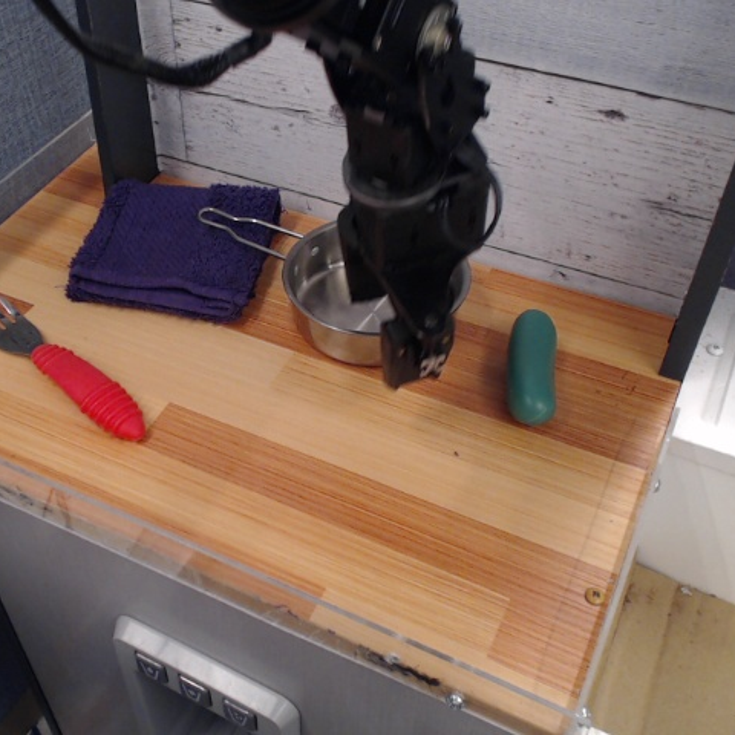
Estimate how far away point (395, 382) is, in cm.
41.9
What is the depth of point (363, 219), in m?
0.39
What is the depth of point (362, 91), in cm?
33.4
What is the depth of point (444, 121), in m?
0.33
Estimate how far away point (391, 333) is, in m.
0.39
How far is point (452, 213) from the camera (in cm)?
37.0
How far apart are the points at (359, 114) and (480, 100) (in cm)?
4.7
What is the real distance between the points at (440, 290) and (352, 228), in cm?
6.5
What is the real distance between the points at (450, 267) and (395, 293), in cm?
2.6
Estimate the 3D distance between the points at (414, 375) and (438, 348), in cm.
4.5
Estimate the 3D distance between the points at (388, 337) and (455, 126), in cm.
9.5
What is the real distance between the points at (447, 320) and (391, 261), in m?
0.04
